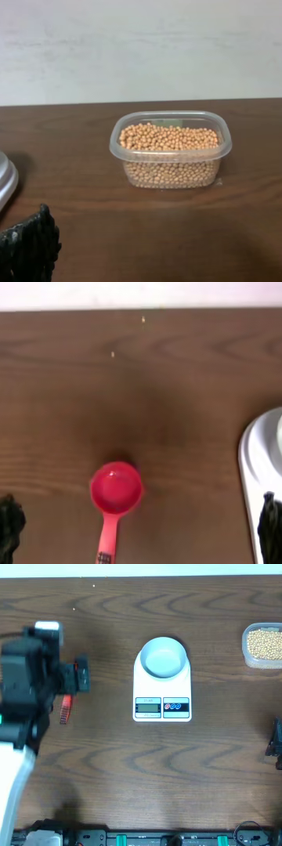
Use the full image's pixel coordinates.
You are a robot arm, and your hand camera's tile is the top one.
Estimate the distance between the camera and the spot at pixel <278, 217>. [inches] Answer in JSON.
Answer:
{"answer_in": 11.4}
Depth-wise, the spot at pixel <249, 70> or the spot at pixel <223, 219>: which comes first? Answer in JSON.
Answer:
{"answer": "spot at pixel <223, 219>"}
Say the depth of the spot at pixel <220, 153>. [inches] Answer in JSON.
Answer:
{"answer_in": 11.8}
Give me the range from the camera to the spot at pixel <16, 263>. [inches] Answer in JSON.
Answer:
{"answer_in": 3.2}
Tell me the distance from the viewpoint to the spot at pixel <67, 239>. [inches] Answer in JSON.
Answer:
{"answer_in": 11.8}
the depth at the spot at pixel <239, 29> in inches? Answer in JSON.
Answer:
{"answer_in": 20.3}
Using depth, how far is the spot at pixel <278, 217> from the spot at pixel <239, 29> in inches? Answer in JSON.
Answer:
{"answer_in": 15.9}
